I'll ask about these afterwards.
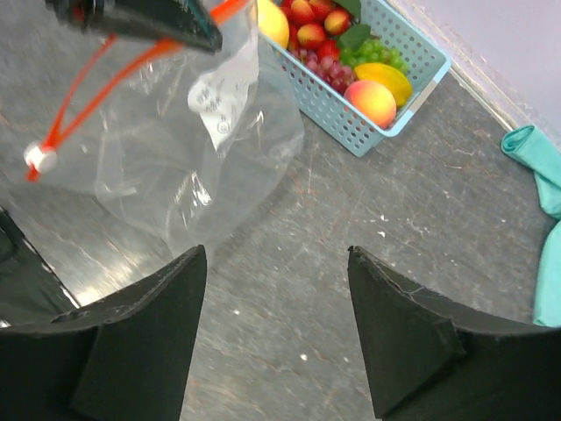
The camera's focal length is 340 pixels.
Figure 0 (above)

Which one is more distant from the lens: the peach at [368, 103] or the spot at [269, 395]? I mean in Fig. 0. peach at [368, 103]
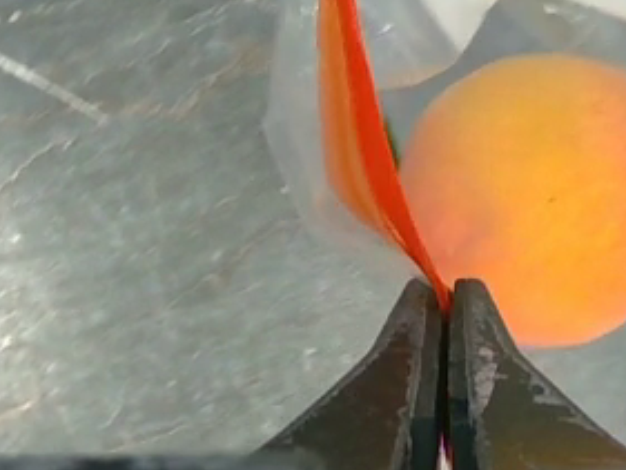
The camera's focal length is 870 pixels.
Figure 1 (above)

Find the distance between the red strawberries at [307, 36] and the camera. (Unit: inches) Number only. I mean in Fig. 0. 19.7
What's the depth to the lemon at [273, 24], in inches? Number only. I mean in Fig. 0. 18.9
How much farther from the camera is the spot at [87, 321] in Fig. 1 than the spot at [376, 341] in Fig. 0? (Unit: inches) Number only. 10.1
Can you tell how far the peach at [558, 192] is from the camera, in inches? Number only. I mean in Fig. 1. 7.4
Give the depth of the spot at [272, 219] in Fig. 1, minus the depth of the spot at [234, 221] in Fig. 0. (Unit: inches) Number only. -2.9
